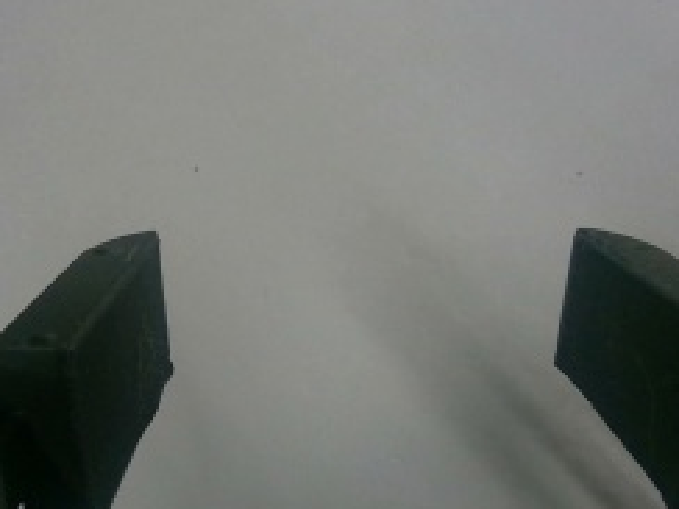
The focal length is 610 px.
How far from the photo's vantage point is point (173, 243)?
0.18 meters

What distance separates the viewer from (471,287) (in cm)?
15.4

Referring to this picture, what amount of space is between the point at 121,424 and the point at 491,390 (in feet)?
0.30

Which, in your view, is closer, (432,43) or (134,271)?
(134,271)

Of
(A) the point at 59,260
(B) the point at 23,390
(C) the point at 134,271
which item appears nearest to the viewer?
(B) the point at 23,390

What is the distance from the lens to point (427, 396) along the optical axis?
0.478ft

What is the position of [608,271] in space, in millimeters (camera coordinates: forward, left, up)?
(91, -40, -3)

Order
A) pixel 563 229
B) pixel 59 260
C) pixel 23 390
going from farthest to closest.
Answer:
pixel 59 260 > pixel 563 229 > pixel 23 390

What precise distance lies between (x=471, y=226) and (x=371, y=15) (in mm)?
84

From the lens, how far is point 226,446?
0.15 m

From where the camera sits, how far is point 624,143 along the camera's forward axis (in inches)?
6.35

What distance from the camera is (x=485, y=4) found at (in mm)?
191

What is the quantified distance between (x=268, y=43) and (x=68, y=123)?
7.6cm

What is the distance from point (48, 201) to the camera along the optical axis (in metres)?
0.20

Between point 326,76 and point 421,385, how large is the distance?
0.10m

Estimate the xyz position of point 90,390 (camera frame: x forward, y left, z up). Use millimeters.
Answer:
(73, 31, -17)

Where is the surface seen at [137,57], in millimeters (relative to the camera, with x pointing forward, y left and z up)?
(218, 73, 71)

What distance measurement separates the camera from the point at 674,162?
6.14 inches

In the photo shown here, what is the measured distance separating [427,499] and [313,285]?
0.203ft

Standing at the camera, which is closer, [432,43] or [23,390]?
[23,390]

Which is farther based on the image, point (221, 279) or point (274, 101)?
point (274, 101)

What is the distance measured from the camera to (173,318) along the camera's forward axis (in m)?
0.17

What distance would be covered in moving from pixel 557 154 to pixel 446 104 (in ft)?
0.12
